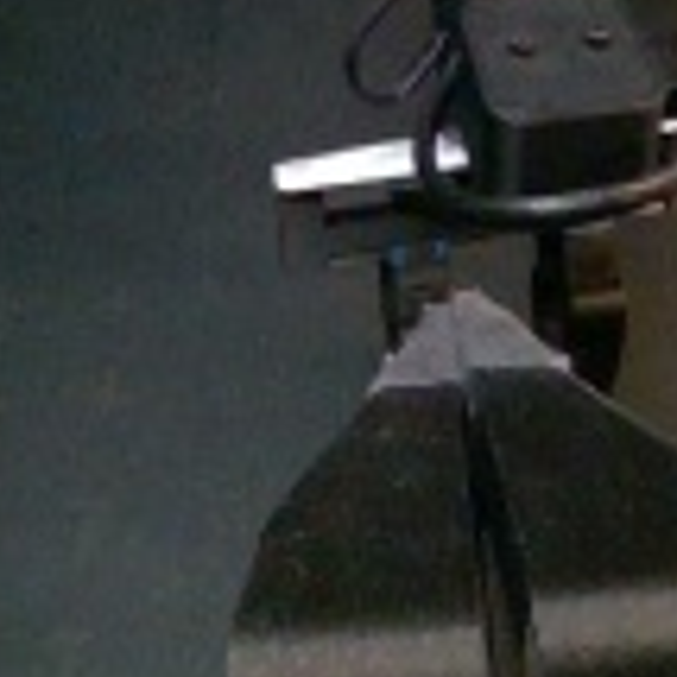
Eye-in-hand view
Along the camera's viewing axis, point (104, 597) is 38 centimetres out.
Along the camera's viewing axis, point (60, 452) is 42 centimetres out.
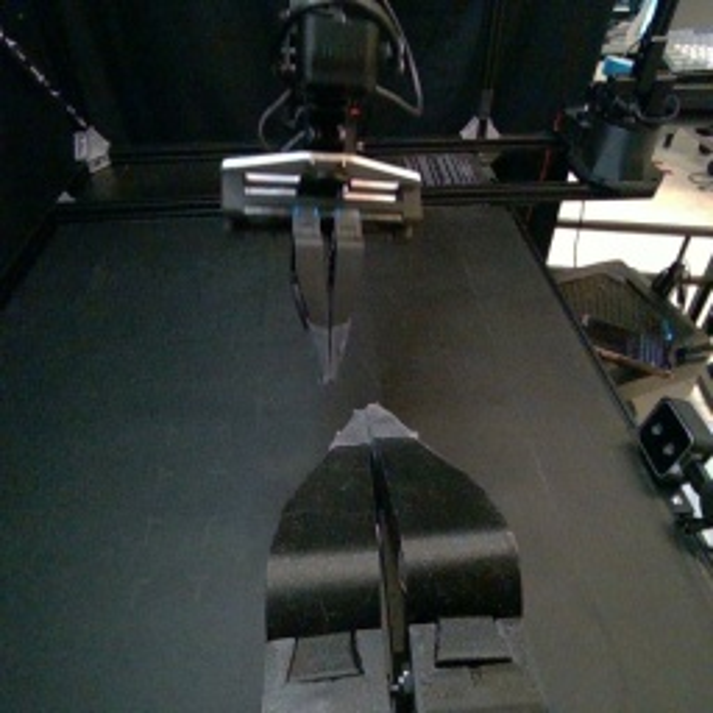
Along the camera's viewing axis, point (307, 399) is 47 centimetres out.
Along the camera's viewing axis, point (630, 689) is 32 centimetres out.
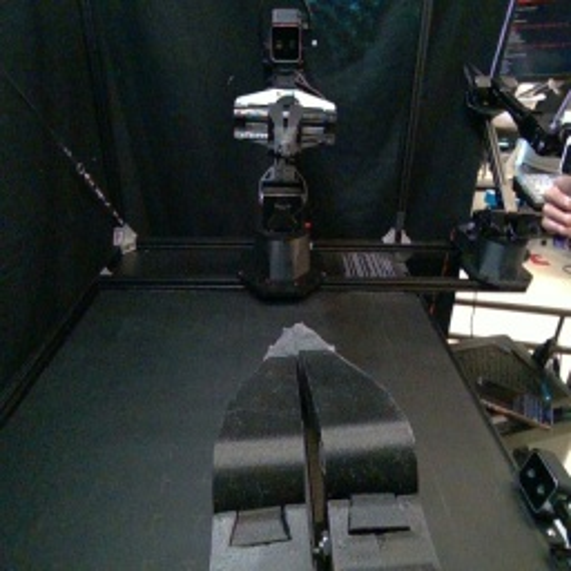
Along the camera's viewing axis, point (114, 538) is 40 centimetres out.
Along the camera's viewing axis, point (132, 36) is 82 centimetres out.
